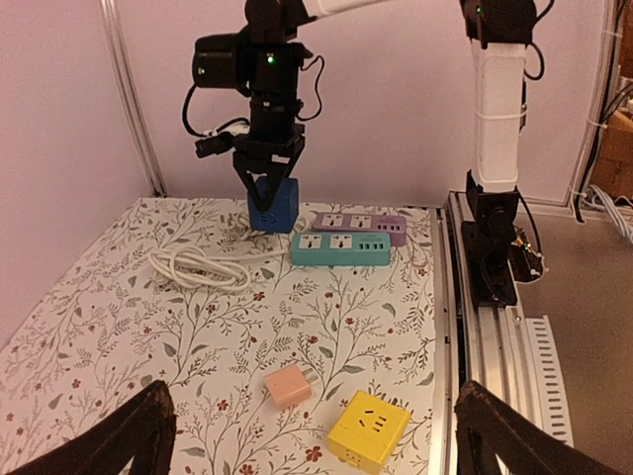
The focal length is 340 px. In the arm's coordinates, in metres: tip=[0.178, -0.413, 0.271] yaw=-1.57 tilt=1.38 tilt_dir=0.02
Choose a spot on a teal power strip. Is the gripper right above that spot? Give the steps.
Teal power strip: at (313, 247)
Spot straight below the gripper: below the image
Gap right in the image ≈ -0.021 m
Gap up in the image ≈ 0.371 m
Image right, in the arm's axes = (cos(yaw), sin(yaw)) = (cos(-1.57), sin(-1.57)) = (0.001, -1.000)
Image up, in the arm's axes = (-sin(yaw), cos(yaw)) = (1.000, 0.001)
Move = gap right × image right + gap up × image up = -0.021 × (0.001, -1.000) + 0.371 × (1.000, 0.001) = (0.371, 0.021) m
Goal = tip + move = (0.178, -0.413) + (0.371, 0.021) = (0.549, -0.392) m
Length of the move = √(0.371² + 0.021²) = 0.372 m
Lined up (within 0.02 m)? 0.372 ≥ 0.02, so no
